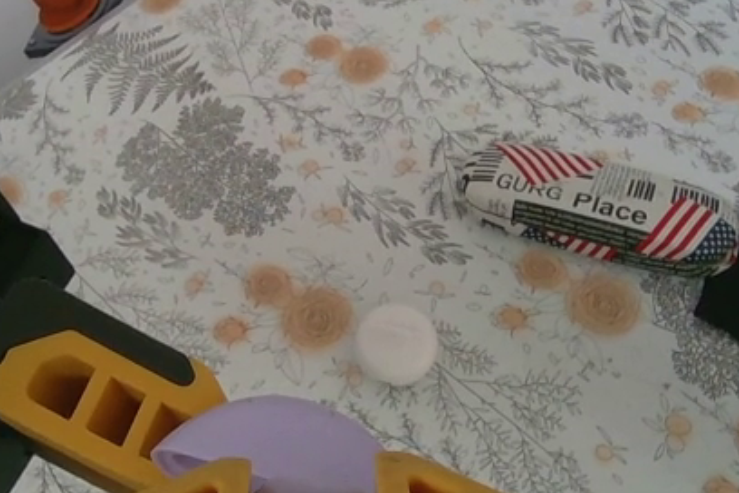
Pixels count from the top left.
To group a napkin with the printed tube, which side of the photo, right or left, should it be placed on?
right

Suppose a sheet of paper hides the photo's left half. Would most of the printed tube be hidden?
no

